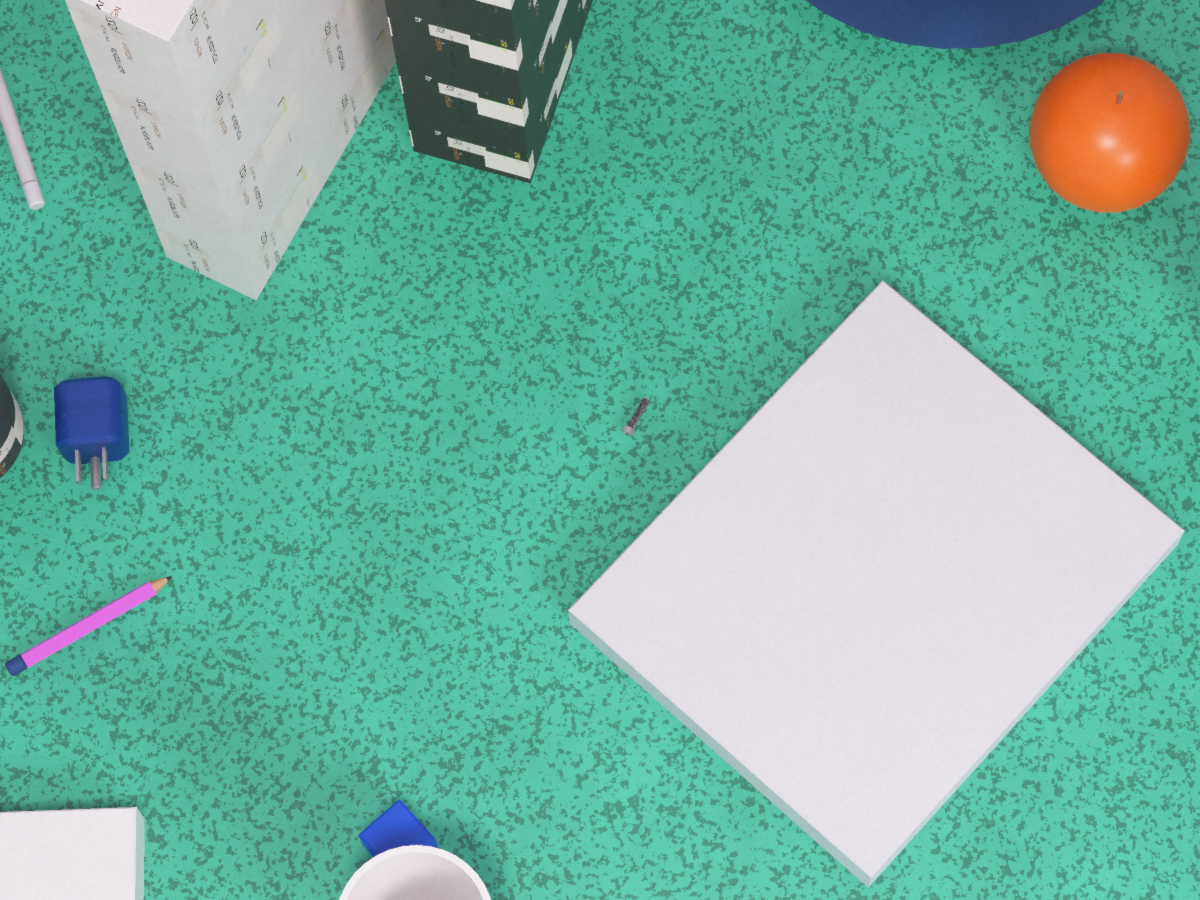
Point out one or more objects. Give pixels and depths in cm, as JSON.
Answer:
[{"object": "box", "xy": [875, 580], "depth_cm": 153.8}, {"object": "pencil", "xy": [84, 626], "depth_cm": 155.8}]

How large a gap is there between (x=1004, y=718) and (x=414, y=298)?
0.351 meters

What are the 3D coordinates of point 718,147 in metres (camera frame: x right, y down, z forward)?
(0.058, -0.148, 1.636)

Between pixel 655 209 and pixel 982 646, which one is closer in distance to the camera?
pixel 982 646

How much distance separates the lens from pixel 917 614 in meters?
1.532

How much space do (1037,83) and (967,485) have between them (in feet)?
0.727

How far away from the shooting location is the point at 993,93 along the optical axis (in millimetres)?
1641

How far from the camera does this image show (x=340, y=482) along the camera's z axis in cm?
158.5

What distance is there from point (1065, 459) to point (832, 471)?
0.357ft

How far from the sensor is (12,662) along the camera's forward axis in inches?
61.15

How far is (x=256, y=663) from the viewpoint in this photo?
5.112ft

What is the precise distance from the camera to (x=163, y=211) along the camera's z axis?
1.557 meters

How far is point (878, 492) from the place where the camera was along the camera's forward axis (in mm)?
1551

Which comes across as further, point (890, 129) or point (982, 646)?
point (890, 129)

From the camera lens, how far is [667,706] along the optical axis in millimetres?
1539

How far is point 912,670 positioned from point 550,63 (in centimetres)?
33.7

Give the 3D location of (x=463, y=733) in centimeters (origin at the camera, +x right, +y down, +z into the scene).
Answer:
(-6.3, 13.1, 154.5)
